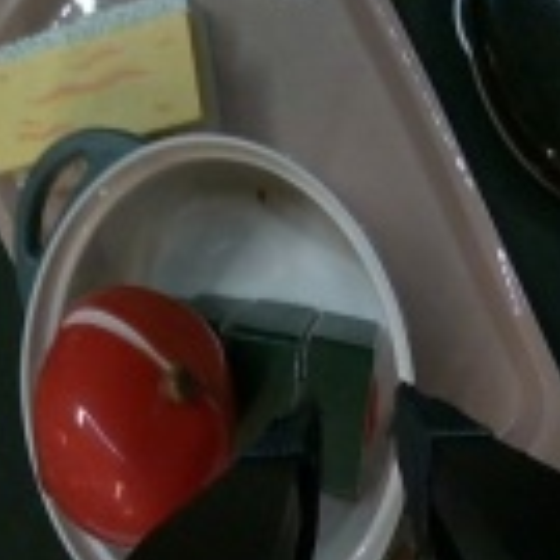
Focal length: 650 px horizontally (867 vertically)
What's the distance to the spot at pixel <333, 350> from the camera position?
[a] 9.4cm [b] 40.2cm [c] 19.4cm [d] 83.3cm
c
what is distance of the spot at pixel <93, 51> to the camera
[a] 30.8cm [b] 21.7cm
b
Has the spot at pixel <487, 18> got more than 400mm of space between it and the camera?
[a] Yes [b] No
b
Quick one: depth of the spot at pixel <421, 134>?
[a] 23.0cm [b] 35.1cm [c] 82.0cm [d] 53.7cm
a
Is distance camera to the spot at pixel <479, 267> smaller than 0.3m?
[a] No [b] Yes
b
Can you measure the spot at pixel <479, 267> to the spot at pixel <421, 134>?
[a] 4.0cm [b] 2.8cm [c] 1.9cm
a
